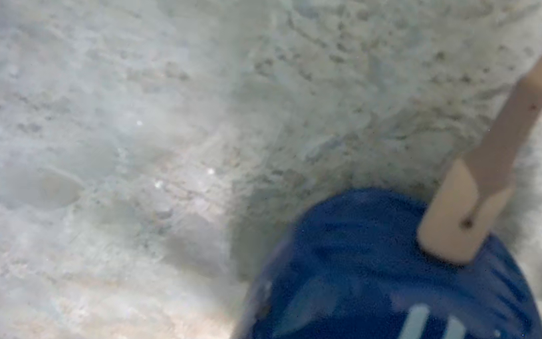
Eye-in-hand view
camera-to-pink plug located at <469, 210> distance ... 3 in.
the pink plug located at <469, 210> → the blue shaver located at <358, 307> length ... 1 in.
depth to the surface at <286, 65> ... 3 in.
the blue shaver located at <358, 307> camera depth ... 3 in.
